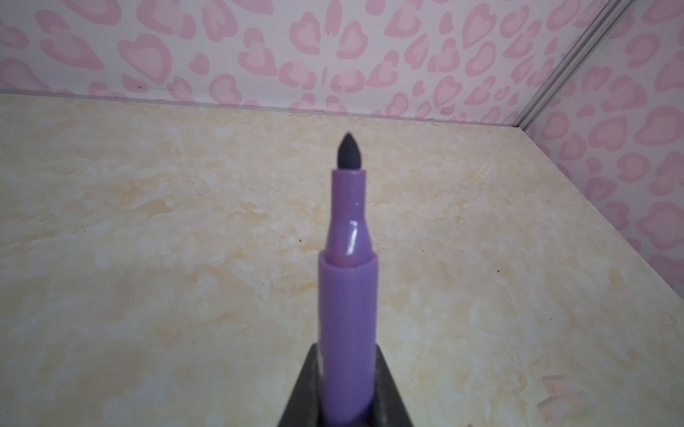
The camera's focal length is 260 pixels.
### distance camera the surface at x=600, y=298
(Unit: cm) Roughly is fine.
That's 42 centimetres.

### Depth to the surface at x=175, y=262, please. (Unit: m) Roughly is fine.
That's 0.30 metres.

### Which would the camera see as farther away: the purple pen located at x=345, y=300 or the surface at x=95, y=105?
The surface at x=95, y=105, I'd say.

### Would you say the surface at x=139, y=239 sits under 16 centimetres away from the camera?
no

